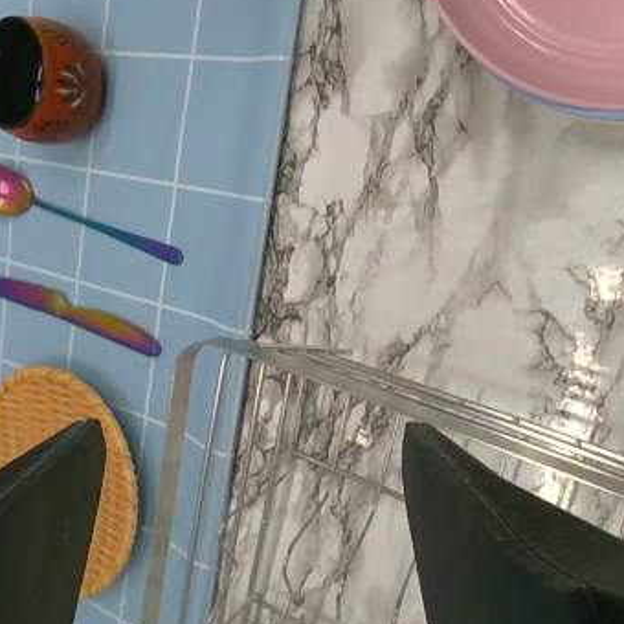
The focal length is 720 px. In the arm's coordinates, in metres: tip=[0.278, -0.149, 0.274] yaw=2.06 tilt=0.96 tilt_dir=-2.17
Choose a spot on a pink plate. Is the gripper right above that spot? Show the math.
Pink plate: pixel (604, 4)
Spot straight below the gripper: (550, 358)
Offset right in the image ≈ 0.025 m
Offset up in the image ≈ 0.164 m
Image right, in the arm's axes = (cos(yaw), sin(yaw)) = (cos(2.06), sin(2.06)) = (-0.470, 0.883)
Image up, in the arm's axes = (-sin(yaw), cos(yaw)) = (-0.883, -0.470)
Move = offset right · image right + offset up · image up = 0.025 · (-0.470, 0.883) + 0.164 · (-0.883, -0.470) = (-0.157, -0.055) m
New position = tip + move = (0.278, -0.149) + (-0.157, -0.055) = (0.121, -0.204) m
Length of the move = √((-0.157)² + (-0.055)²) = 0.166 m
Lined up (within 0.02 m)? 0.166 ≥ 0.02, so no
